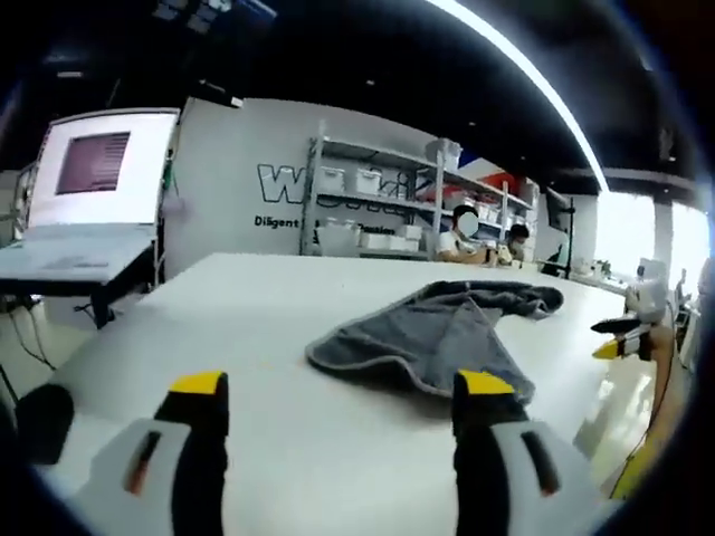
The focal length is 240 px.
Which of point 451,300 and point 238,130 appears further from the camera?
point 238,130

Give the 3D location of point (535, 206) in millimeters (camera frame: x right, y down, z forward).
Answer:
(3994, -1312, 3725)

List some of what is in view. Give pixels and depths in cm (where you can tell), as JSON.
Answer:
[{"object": "grey towel", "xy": [430, 335], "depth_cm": 31.1}, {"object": "white table", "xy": [257, 313], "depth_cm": 39.8}, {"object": "lit monitor", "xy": [101, 168]}]

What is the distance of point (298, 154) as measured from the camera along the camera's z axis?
260.6 centimetres

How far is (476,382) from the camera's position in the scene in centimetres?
8.8

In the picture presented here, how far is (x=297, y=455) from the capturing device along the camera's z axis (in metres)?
0.130

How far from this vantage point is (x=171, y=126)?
27.6cm

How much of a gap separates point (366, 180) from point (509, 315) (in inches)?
80.58

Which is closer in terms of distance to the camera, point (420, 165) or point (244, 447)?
point (244, 447)

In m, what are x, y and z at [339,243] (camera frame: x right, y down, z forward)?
(-0.080, -0.177, 1.783)

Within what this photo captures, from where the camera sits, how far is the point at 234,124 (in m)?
2.199

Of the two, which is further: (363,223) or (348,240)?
(363,223)

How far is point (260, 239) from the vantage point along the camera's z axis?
2651 millimetres

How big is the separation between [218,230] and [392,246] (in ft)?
6.670

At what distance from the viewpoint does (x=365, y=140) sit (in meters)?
2.865

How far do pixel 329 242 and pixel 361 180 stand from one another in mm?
909

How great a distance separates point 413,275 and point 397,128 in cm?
298.3

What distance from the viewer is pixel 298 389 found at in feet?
0.697
